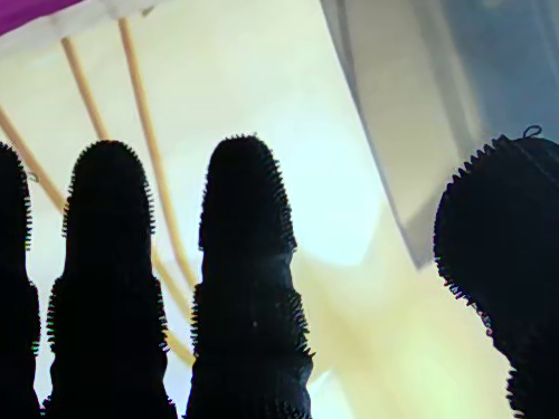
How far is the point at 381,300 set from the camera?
765 millimetres

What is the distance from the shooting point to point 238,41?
0.66m

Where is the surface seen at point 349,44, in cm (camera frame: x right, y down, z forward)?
(7.6, -19.1, 73.9)

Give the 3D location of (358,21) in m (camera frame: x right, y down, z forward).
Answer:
(0.087, -0.218, 0.746)

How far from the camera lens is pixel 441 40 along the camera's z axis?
81.8 cm

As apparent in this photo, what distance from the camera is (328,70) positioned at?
0.72 m

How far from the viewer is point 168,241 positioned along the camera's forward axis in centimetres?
61.4

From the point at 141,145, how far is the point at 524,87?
54.2cm

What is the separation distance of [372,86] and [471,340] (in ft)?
1.07

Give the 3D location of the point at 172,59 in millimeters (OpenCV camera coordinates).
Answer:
(-107, -153, 614)

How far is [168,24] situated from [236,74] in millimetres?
93

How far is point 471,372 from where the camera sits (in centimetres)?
82.8

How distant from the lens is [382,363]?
752 millimetres

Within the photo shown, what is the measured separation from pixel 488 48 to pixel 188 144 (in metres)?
0.44

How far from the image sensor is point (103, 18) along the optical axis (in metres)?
0.53

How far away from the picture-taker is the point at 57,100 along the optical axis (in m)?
0.55
